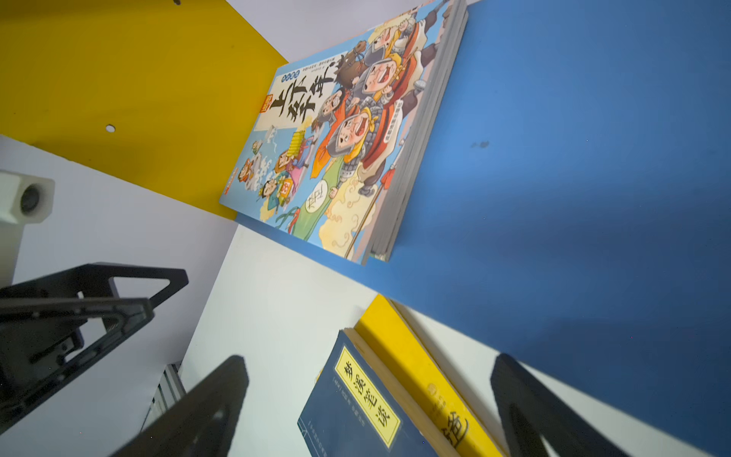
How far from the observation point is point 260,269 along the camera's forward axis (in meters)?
0.51

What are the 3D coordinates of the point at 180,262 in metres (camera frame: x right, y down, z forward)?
(-0.443, 0.084, 0.615)

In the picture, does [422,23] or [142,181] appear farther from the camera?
[142,181]

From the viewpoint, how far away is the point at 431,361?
25.1cm

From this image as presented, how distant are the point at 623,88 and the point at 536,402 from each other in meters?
0.13

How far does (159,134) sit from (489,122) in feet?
0.95

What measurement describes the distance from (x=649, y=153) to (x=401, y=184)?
104 mm

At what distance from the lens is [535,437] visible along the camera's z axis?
7.7 cm

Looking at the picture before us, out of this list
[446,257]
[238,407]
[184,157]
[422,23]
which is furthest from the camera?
[184,157]

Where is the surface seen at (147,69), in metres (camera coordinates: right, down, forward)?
(-0.201, -0.133, 0.236)

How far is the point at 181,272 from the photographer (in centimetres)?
27.4

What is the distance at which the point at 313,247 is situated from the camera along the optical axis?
0.21 m

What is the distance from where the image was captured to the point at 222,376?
0.276ft

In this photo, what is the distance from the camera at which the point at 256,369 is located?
16.63 inches

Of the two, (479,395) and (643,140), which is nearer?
(643,140)

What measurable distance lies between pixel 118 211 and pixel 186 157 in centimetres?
40.7

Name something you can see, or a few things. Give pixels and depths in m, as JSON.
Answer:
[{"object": "navy book", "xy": [348, 419], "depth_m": 0.274}]

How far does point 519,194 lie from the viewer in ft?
0.41
